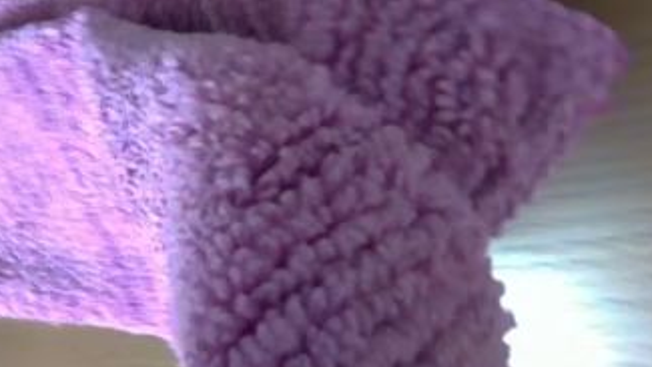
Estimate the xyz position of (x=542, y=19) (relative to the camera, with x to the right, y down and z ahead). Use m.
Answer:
(0.039, -0.029, 0.118)

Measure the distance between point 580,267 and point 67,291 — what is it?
0.156 metres

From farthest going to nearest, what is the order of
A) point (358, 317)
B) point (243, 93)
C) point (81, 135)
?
1. point (81, 135)
2. point (243, 93)
3. point (358, 317)

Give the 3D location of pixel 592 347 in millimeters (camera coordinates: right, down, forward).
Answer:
(62, 39, 154)

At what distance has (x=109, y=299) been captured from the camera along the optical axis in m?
0.203

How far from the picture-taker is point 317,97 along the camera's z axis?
0.111 metres

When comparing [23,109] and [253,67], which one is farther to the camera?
[23,109]

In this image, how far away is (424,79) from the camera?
12.0 cm

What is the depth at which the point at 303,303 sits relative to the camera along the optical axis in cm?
9.0

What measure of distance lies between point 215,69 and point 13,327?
0.615 feet

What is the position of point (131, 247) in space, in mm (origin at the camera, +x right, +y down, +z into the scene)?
(-57, 19, 189)

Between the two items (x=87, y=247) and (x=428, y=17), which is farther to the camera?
(x=87, y=247)

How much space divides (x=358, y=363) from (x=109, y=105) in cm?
10.4

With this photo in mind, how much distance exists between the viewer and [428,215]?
10.2cm

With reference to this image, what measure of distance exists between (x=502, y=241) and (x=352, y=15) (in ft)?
0.213

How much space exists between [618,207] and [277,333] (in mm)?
87

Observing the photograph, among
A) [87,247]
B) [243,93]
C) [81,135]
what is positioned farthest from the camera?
[87,247]

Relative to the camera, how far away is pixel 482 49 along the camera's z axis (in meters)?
0.118

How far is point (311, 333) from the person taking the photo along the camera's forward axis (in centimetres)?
8.8

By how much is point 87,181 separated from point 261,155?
100 millimetres

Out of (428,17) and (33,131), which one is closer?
(428,17)

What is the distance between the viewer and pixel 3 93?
0.187 meters

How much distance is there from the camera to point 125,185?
6.95 inches
